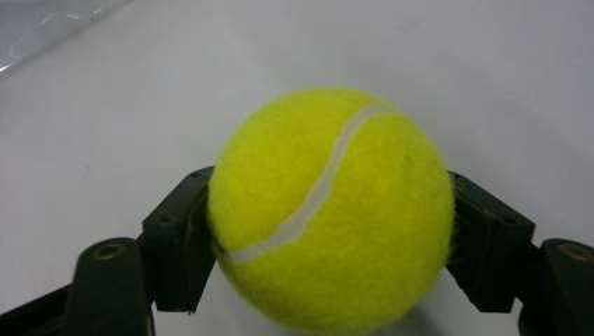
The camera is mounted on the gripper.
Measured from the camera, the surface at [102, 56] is 6.2 inches away.
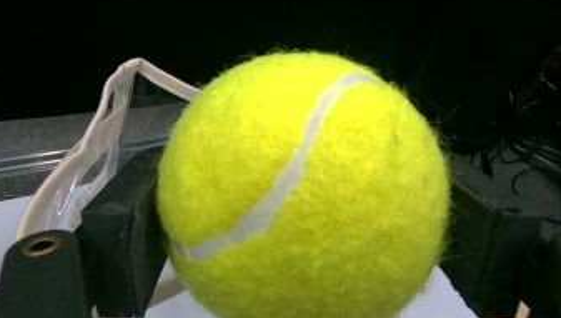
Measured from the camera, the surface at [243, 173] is 2.4 inches away.
